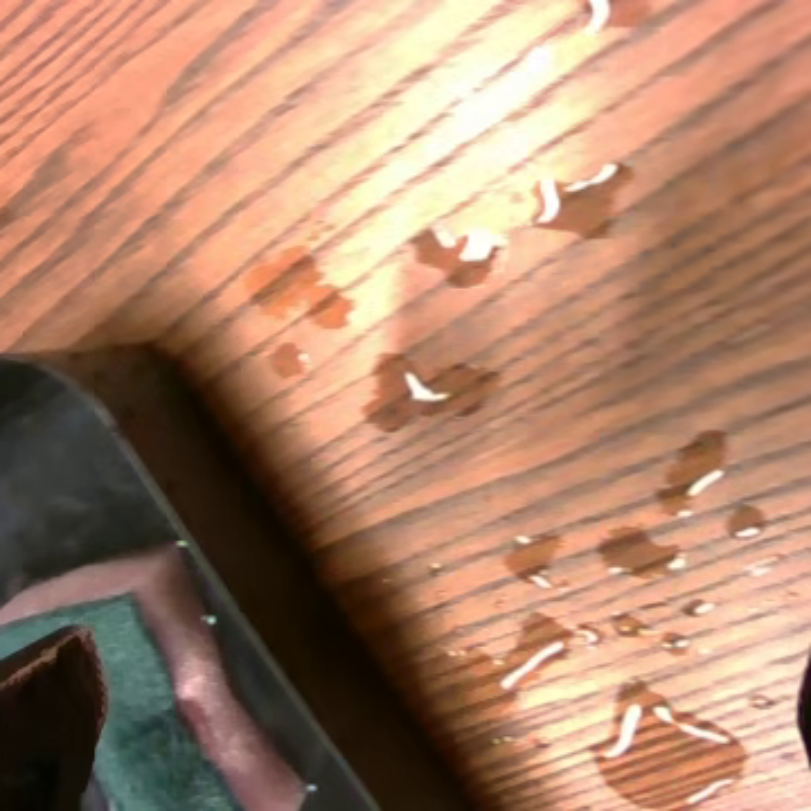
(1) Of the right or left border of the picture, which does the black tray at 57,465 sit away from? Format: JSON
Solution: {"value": "right"}
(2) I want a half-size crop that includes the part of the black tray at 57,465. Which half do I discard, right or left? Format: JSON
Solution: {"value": "right"}
